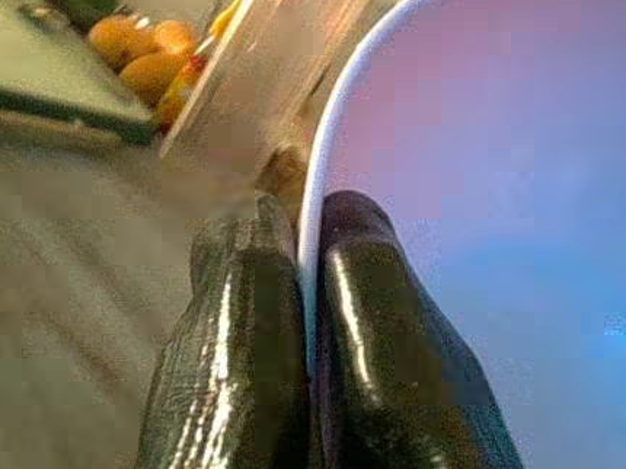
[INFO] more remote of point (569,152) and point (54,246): Point (54,246)
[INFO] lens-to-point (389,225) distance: 83 millimeters
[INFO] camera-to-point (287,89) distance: 431 millimeters
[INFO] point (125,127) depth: 457 millimeters
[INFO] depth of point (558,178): 137 millimeters
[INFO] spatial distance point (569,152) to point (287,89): 318 millimeters
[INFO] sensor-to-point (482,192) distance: 134 millimeters
